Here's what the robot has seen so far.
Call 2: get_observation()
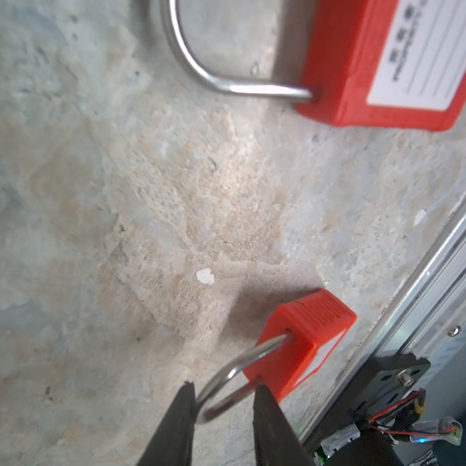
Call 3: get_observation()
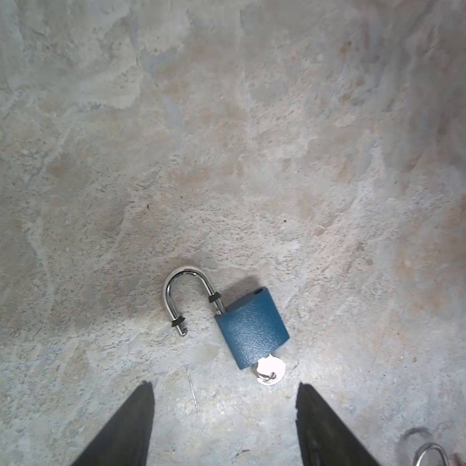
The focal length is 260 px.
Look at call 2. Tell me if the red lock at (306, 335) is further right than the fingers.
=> Yes
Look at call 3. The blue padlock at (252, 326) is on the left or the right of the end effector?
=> Right
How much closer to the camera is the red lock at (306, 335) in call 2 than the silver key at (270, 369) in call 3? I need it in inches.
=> 2.9 inches
